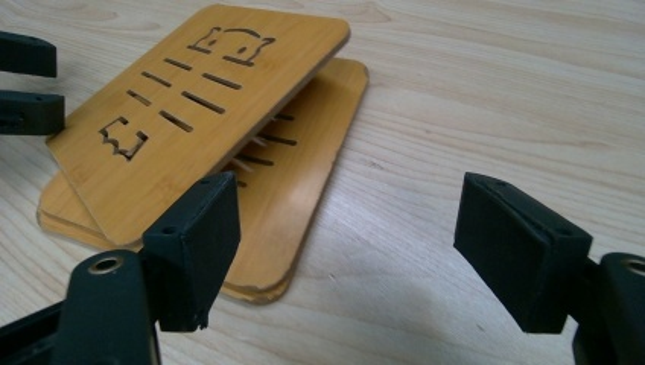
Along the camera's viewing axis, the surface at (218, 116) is 6 in out.
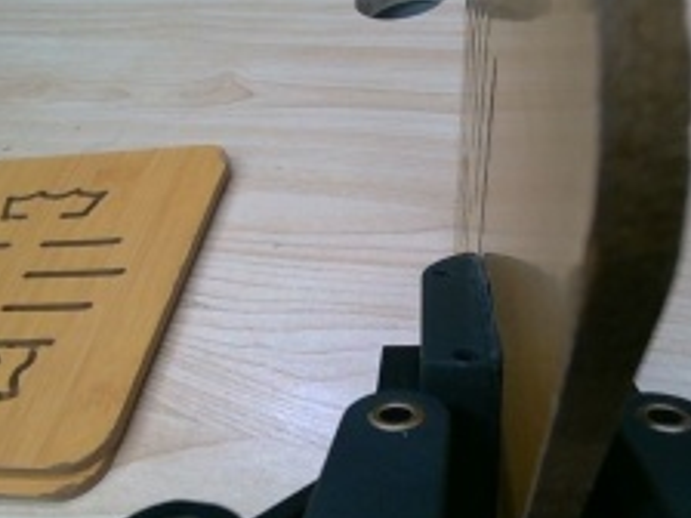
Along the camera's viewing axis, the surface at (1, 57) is 16 in out.
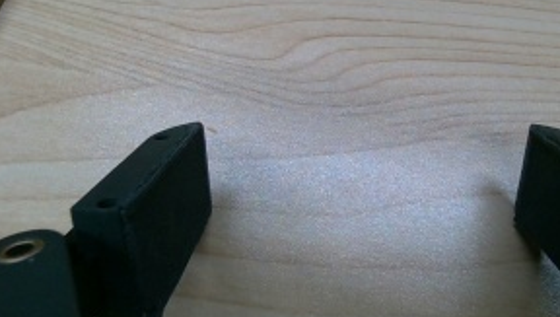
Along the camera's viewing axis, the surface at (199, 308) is 4 in out.
